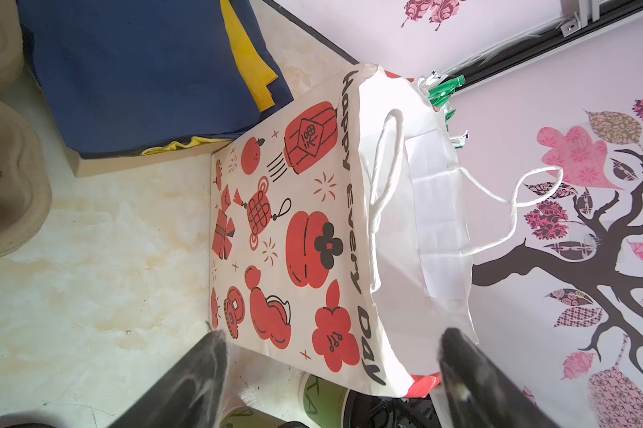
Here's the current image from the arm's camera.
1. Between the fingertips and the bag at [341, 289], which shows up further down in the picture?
the fingertips
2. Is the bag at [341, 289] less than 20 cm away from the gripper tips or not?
yes
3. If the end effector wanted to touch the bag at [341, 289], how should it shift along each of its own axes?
right 0.8 cm, down 4.2 cm, forward 6.8 cm
